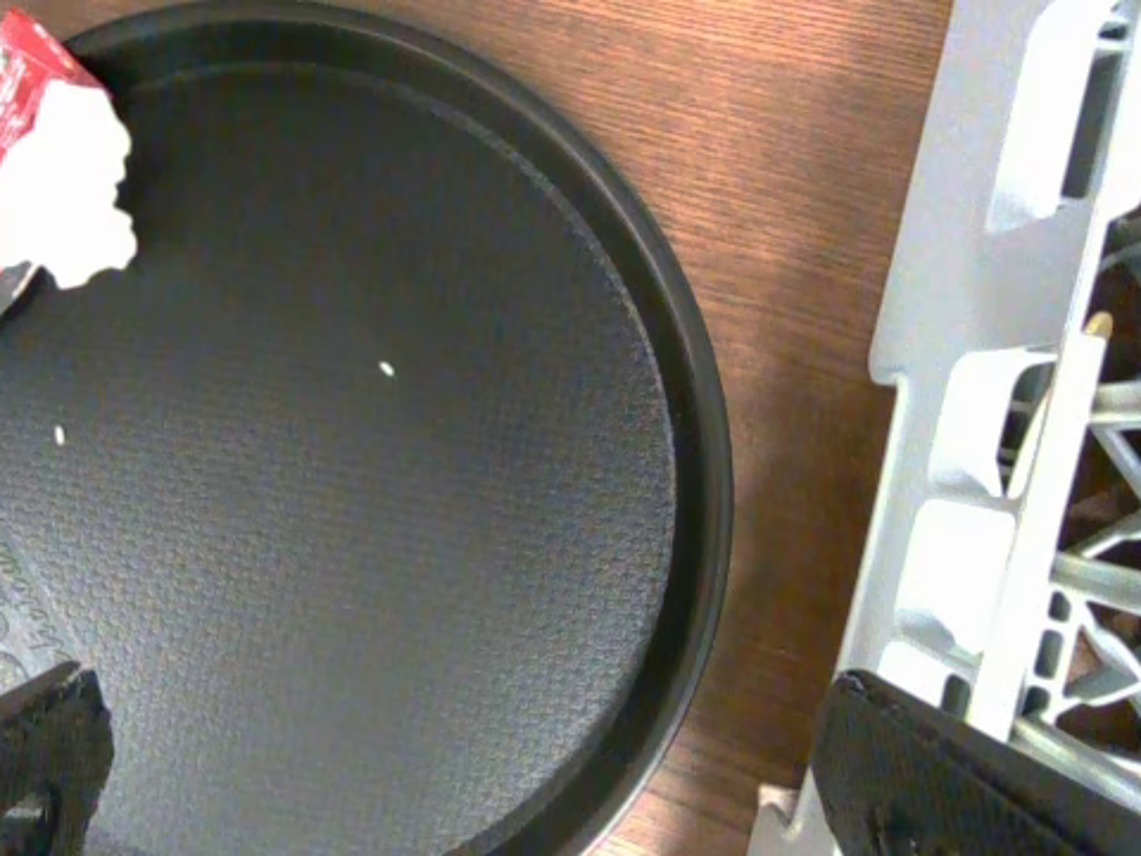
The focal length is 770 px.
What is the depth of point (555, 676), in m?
0.281
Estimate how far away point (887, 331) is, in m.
0.257
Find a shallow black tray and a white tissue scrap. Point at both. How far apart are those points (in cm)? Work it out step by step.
Shallow black tray: at (360, 536), depth: about 29.2 cm
White tissue scrap: at (53, 222), depth: about 28.0 cm
Offset in the image plane: about 16.0 cm
Depth offset = 29.2 - 28.0 = 1.2 cm
Total distance = sqrt(offset in the image plane^2 + depth offset^2) = sqrt(16.0^2 + 1.2^2) = 16.0 cm
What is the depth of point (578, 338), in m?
0.282
